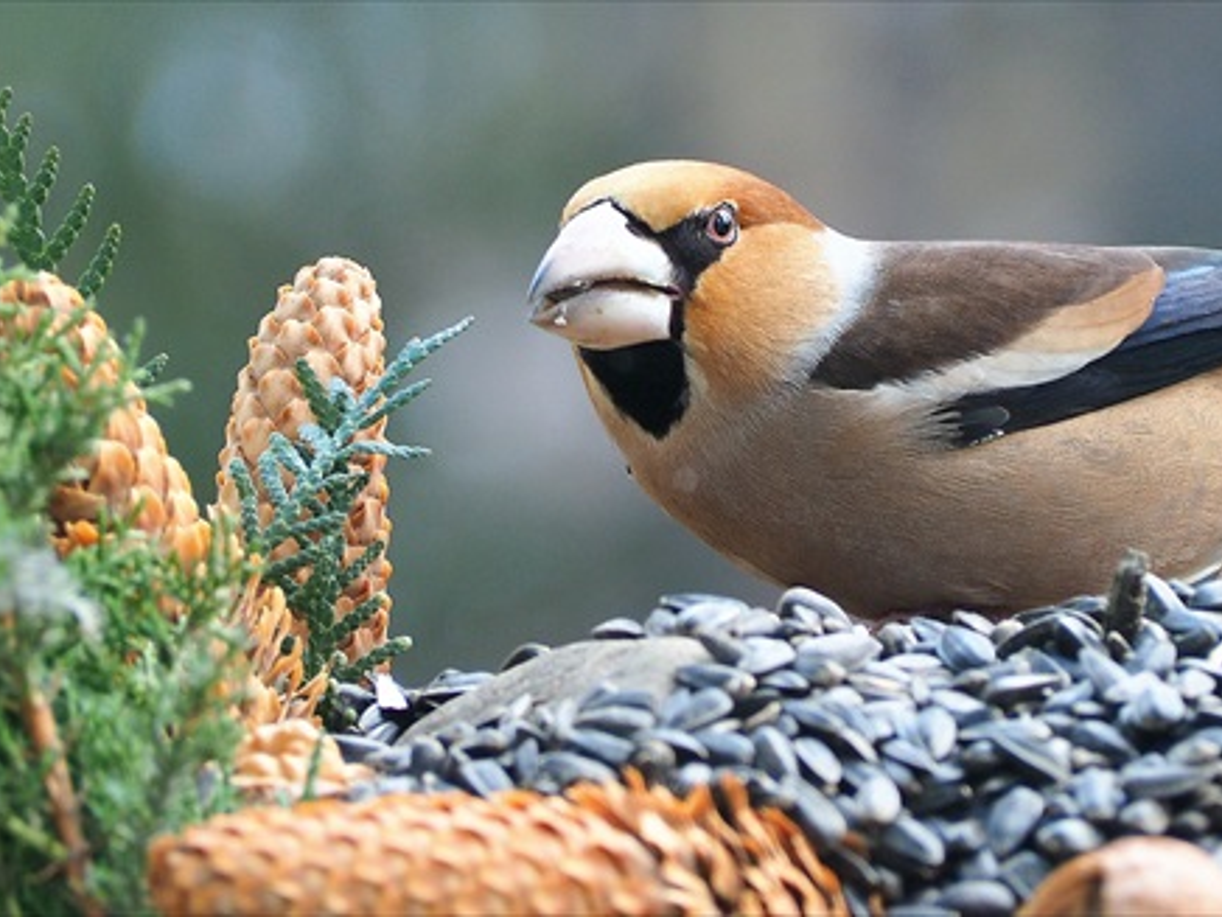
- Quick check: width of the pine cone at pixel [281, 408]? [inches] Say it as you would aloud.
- one inch
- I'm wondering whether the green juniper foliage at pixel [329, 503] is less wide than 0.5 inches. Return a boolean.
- false
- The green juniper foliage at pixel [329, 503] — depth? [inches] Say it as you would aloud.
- twenty-one inches
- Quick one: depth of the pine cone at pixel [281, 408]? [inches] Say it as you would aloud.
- twenty-one inches
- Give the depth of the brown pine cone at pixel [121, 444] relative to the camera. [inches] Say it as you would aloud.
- eighteen inches
